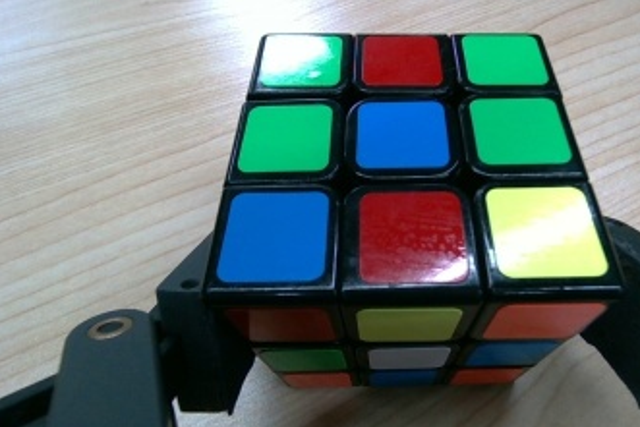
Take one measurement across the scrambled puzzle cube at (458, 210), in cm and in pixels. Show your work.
True span ≈ 5.5 cm
Endpoints: (219, 210), (598, 210)
Span in pixels = 598 - 219 = 379 px
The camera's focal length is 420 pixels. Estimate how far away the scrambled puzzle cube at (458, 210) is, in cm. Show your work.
Distance = focal length × true span / span in pixels = 420 × 5.5 / 379 = 6.1 cm
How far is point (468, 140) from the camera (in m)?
0.066
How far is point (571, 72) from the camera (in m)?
0.159
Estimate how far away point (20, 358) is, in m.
0.107
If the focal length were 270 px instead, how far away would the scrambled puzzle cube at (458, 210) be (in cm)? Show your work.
Distance = focal length × true span / span in pixels = 270 × 5.5 / 379 = 3.9 cm
